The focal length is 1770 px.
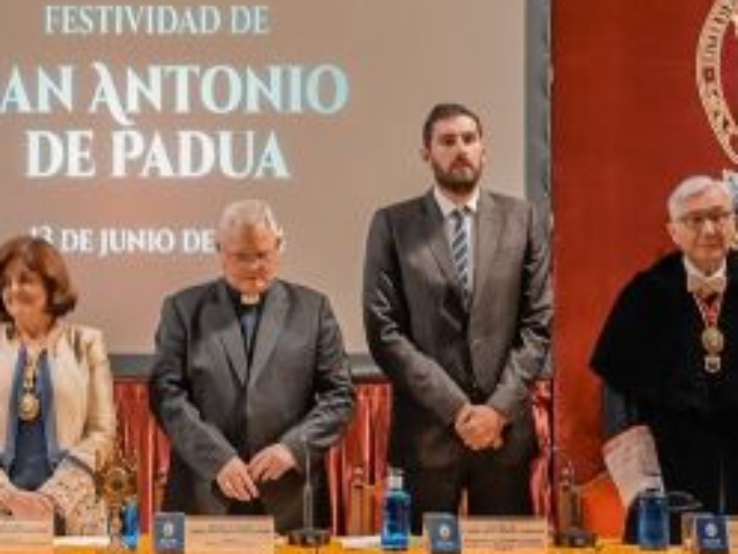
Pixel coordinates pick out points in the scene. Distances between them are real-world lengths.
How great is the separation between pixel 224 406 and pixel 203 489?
0.76 feet

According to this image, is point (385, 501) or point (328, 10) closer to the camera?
point (385, 501)

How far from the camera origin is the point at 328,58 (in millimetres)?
6799

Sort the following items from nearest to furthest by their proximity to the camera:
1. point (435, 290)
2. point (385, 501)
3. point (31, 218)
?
point (385, 501), point (435, 290), point (31, 218)

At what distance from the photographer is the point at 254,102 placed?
265 inches

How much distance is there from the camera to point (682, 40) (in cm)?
711

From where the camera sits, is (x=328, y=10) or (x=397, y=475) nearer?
(x=397, y=475)

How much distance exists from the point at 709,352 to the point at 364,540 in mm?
1086

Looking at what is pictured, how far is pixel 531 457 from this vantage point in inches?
202

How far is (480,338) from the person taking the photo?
17.0ft

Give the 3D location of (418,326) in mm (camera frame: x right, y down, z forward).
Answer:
(140, 143, 5174)

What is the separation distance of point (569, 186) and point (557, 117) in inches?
10.6

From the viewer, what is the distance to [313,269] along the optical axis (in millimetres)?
6722

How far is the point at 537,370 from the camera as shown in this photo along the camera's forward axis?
5089 millimetres

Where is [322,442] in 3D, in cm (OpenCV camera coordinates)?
(-12, 43, 460)

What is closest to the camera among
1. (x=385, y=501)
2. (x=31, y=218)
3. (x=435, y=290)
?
(x=385, y=501)

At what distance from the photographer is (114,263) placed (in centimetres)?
659

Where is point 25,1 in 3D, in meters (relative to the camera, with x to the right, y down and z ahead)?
(-1.30, -1.04, 6.67)

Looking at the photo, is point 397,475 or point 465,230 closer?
point 397,475

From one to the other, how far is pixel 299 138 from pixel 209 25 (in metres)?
0.55

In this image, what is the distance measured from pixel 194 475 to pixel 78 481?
0.32 metres

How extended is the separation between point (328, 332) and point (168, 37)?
2.33 m

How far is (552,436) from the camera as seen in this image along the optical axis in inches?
271
